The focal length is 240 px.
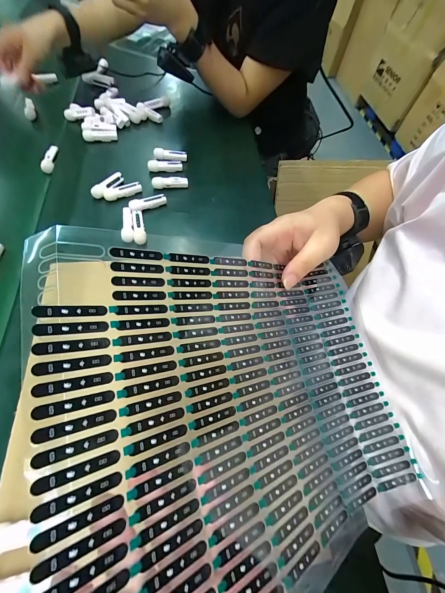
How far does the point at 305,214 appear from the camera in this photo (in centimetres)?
23.2

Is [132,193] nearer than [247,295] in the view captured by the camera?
No

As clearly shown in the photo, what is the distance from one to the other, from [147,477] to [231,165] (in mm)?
778

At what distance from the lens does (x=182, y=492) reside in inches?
4.87

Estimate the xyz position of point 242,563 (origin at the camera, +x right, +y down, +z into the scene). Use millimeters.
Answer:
(10, 140, 125)

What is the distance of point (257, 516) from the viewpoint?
0.139 metres

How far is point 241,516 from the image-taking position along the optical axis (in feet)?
0.443

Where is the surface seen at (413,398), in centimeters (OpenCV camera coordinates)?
(16.6, 8.9, 20.6)

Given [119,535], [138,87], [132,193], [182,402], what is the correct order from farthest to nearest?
1. [138,87]
2. [132,193]
3. [182,402]
4. [119,535]

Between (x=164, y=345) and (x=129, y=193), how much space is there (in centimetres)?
37.7

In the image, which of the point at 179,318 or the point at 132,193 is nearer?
the point at 179,318

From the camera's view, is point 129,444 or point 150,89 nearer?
point 129,444

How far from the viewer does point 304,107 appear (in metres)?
0.677

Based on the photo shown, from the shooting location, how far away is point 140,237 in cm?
37.7

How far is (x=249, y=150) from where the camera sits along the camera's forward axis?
694 millimetres

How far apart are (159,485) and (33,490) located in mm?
53

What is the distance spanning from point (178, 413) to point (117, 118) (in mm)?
613

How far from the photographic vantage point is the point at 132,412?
0.123 m

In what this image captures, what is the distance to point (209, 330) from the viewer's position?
0.170m

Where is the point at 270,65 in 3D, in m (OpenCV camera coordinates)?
(0.093, -0.448, 0.460)

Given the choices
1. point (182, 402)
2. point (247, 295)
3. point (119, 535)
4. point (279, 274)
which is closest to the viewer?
point (119, 535)

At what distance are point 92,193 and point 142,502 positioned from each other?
441 millimetres

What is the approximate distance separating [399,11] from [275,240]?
1.911 metres
